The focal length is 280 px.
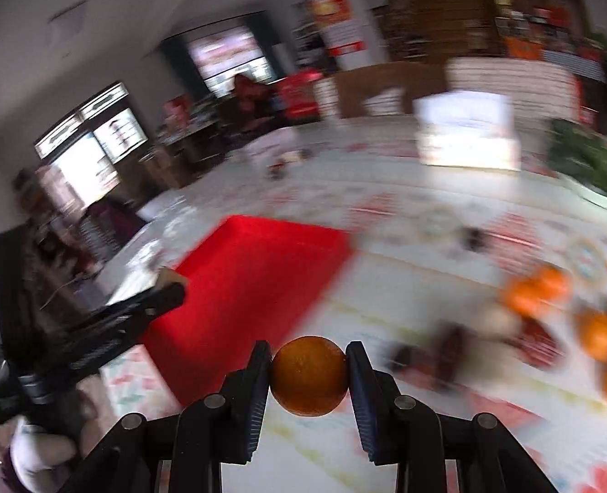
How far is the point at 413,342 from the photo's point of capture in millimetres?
205

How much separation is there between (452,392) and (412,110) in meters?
0.887

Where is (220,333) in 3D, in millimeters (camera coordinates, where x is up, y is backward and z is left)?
(-96, -295, 94)

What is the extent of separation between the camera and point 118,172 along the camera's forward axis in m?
4.161

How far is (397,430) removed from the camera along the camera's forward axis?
6.1cm

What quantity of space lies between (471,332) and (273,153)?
699mm

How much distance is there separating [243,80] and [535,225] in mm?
3837

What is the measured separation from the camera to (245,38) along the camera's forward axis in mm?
4932

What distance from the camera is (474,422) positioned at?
57mm

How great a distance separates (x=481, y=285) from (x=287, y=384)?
20.8 cm

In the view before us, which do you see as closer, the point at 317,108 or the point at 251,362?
the point at 251,362

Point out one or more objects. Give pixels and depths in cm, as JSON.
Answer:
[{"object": "orange", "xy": [310, 376], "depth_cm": 9.6}, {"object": "patterned tablecloth", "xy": [359, 485], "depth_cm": 13.3}, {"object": "white box", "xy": [469, 128], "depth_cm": 33.2}, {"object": "tray", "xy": [241, 299], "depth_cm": 32.5}]

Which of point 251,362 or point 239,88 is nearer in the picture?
point 251,362

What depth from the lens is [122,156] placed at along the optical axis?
13.695 feet

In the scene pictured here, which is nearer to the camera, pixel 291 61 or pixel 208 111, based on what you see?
pixel 208 111

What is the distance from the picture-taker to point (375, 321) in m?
0.236

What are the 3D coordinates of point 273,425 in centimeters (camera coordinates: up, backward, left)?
(-14.4, -19.2, 2.5)

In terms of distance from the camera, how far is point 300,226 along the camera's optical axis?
33.8cm
